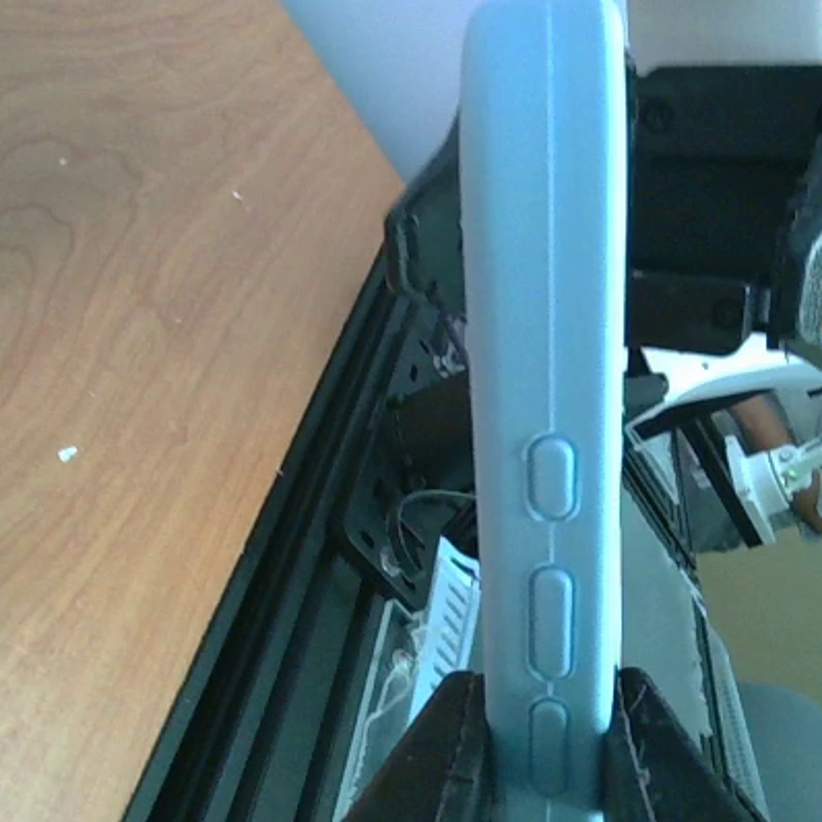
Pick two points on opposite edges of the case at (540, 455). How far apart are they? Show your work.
Real span ≈ 1.2 cm
Opposite edges: (476, 455), (622, 455)
Apparent span = 622 - 476 = 146 px
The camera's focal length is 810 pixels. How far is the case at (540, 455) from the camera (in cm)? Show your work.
Depth = focal length × real span / apparent span = 810 × 1.2 / 146 = 6.7 cm
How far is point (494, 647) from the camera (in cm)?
7.4
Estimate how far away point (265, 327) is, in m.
0.412
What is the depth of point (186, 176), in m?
0.399
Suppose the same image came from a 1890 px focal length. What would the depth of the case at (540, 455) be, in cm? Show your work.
Depth = focal length × real span / apparent span = 1890 × 1.2 / 146 = 15.5 cm
